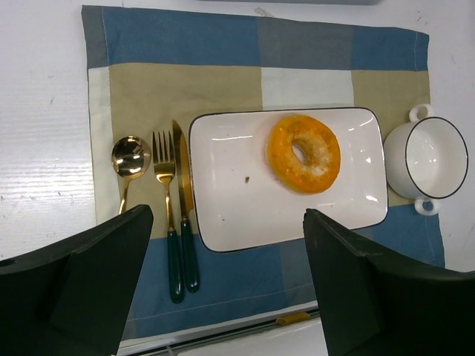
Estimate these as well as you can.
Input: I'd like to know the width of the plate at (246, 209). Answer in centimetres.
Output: About 15.6 cm across.
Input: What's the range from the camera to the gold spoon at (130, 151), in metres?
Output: Depth: 0.308 m.
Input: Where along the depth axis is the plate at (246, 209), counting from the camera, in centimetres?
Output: Approximately 34.7 cm.
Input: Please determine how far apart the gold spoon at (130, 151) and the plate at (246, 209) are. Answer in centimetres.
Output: Just about 14.5 cm.
